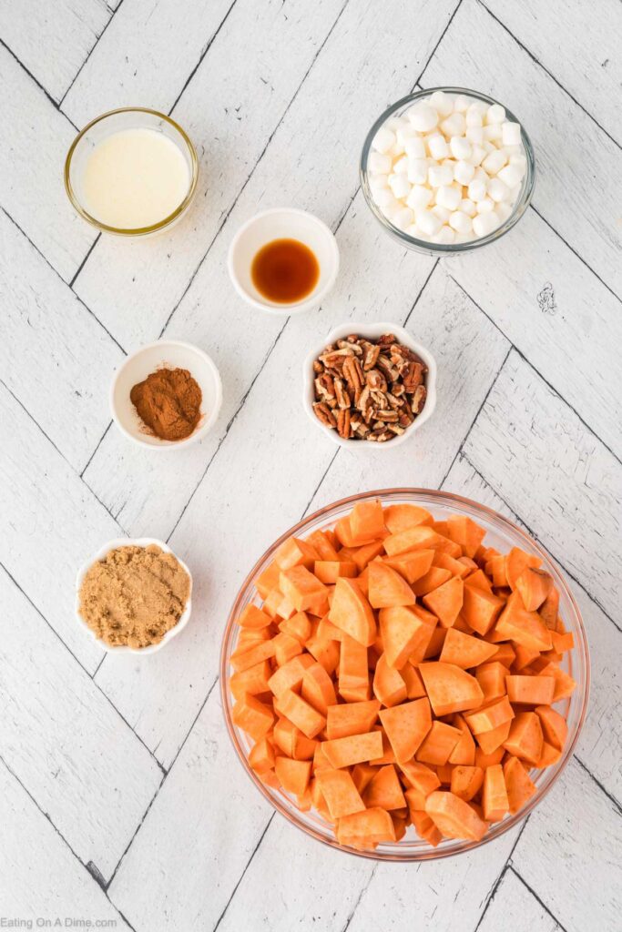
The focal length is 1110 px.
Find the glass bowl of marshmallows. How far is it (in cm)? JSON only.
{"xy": [448, 169], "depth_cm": 73.7}
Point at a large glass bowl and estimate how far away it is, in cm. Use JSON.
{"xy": [492, 539], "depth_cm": 73.5}
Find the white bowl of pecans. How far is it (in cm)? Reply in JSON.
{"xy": [370, 385], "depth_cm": 73.5}
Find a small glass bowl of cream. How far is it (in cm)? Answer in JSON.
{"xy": [131, 171], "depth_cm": 79.3}
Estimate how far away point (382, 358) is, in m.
0.747
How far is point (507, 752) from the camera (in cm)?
64.9
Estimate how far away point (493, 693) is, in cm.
63.8
